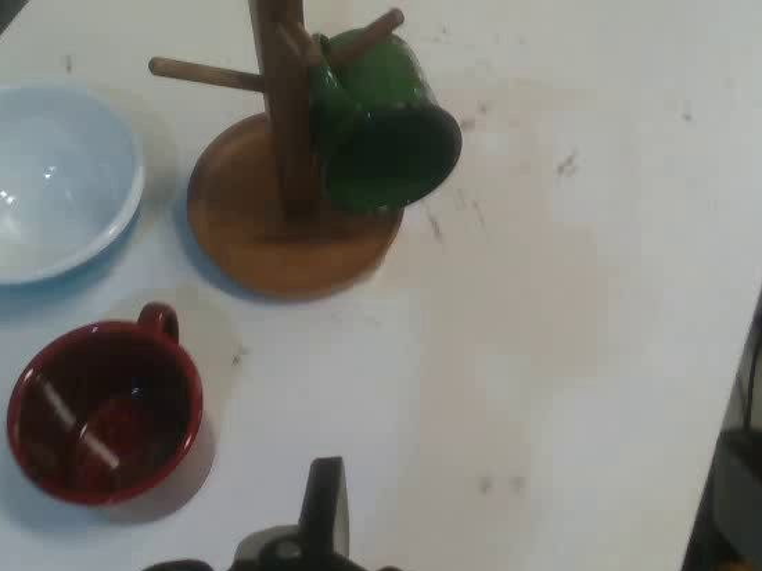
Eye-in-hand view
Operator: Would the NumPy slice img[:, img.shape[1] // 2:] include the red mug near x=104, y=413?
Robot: no
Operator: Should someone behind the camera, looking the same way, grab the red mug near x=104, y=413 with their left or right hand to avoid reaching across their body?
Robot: left
